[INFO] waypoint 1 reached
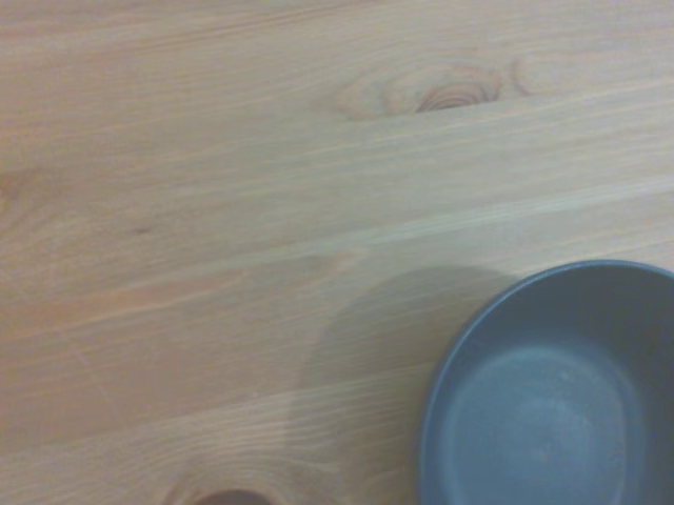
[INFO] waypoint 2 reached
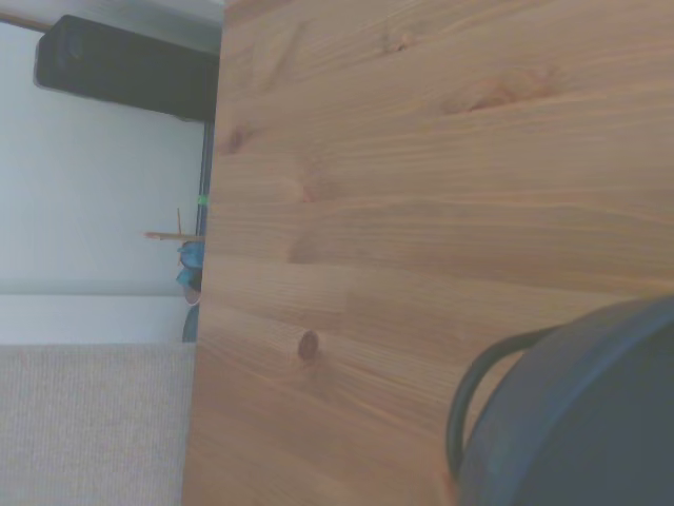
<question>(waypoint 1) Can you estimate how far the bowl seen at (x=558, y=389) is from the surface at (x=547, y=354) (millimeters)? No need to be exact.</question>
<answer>13 millimeters</answer>
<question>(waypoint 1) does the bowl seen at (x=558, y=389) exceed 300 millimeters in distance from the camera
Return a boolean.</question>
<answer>false</answer>
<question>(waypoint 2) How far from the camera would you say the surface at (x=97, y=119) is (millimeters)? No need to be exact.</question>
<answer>1939 millimeters</answer>
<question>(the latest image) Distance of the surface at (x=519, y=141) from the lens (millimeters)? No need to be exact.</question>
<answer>326 millimeters</answer>
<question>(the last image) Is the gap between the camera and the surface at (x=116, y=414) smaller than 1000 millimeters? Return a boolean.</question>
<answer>true</answer>
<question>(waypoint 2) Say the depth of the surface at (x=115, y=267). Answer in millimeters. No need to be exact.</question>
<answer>2005 millimeters</answer>
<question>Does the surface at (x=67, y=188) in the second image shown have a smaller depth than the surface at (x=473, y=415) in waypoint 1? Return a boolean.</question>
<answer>false</answer>
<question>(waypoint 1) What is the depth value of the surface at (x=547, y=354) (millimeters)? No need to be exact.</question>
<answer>231 millimeters</answer>
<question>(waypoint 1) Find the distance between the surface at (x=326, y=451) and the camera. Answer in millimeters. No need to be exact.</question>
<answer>224 millimeters</answer>
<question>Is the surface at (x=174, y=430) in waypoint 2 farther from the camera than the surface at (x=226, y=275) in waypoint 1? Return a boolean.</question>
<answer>true</answer>
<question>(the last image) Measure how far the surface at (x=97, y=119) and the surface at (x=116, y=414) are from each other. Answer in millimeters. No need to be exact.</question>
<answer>1538 millimeters</answer>
